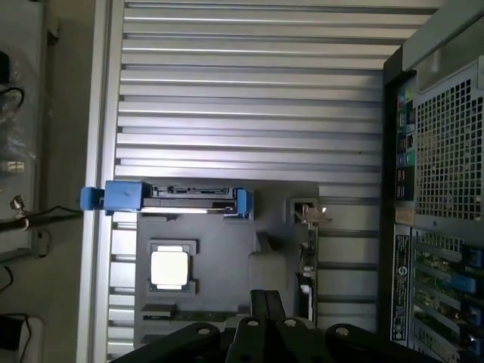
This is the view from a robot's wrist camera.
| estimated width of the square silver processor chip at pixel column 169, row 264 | 4.4 centimetres |
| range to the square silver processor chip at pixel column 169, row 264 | 34.0 centimetres |
